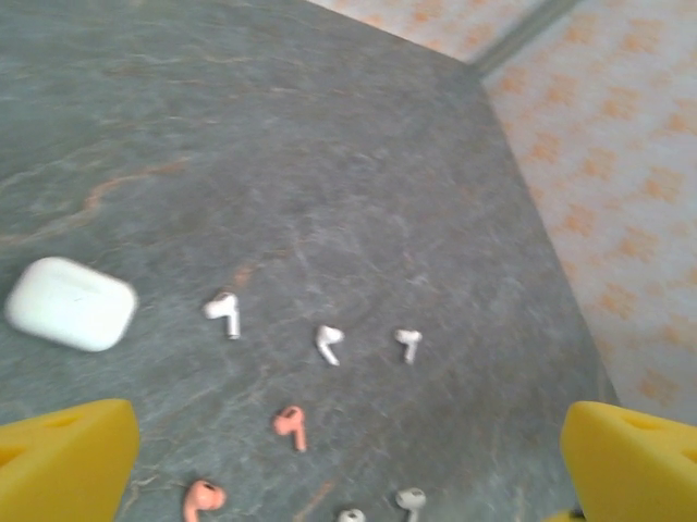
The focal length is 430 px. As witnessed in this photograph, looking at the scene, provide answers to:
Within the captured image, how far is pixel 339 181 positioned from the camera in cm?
43.9

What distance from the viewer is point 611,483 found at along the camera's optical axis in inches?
3.23

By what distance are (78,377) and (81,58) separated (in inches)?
9.25

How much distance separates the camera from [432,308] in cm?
45.5

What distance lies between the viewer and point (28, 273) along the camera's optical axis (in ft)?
0.77

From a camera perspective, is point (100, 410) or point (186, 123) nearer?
point (100, 410)

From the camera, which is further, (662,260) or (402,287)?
(662,260)

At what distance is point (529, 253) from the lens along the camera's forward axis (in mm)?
633

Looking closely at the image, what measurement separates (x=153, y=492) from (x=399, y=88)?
0.53m

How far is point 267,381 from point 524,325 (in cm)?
37.5

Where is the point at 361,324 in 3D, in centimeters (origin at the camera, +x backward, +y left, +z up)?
(-38.6, -1.6, -5.6)

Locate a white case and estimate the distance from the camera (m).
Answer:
(71, 303), 0.237 m

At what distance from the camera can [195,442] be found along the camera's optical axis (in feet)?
0.88

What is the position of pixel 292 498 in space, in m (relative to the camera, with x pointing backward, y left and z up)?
(-0.293, 0.035, -0.163)

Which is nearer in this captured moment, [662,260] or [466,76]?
[662,260]

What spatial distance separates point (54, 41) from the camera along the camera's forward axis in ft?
1.01

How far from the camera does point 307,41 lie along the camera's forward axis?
49.4 centimetres

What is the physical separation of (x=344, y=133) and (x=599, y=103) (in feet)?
1.54
